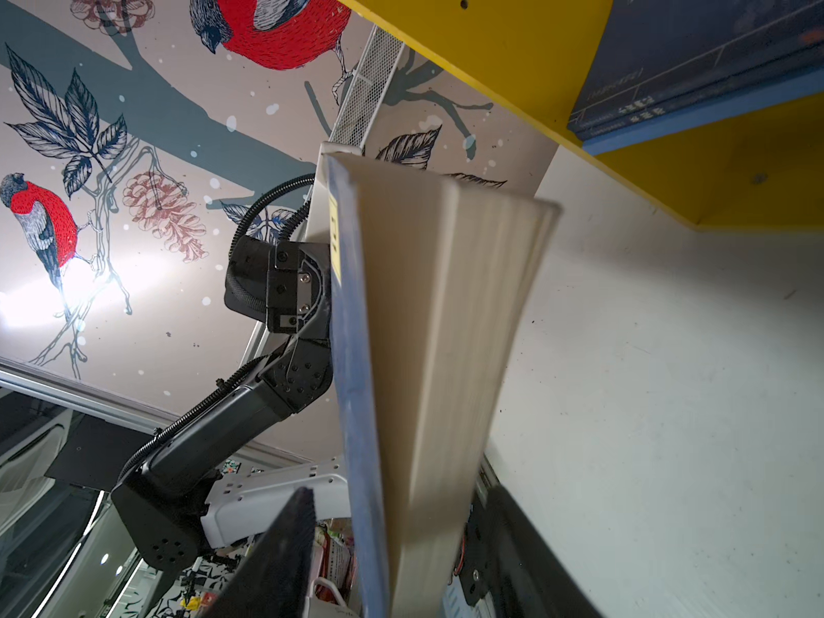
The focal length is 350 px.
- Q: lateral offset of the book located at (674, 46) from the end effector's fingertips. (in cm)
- Approximately 15.2 centimetres to the right.
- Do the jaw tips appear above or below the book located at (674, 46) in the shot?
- The jaw tips appear below the book located at (674, 46) in the shot.
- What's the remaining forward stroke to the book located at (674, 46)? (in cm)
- Estimated 16.4 centimetres.
